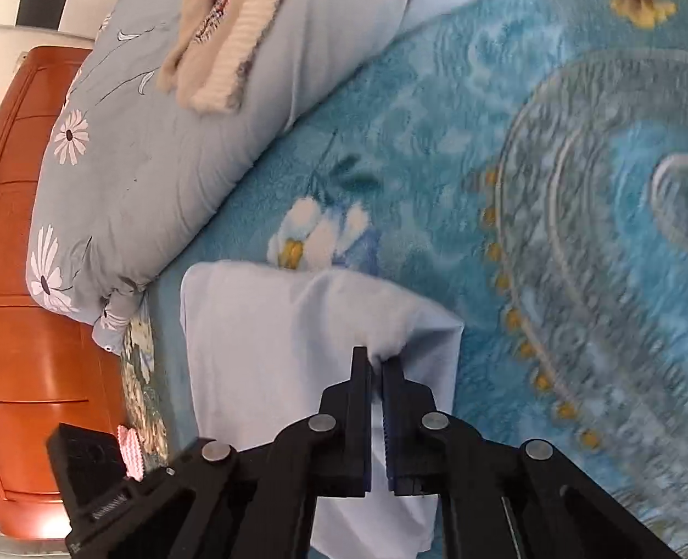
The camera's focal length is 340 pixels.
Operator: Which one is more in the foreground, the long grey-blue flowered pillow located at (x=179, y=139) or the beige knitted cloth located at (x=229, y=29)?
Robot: beige knitted cloth
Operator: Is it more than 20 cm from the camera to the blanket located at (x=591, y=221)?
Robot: No
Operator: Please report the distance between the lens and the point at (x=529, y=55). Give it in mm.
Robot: 109
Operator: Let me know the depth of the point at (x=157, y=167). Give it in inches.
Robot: 12.3
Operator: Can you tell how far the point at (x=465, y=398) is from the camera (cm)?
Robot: 13.2
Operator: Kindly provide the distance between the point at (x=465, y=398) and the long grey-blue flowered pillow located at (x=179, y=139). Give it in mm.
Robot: 304
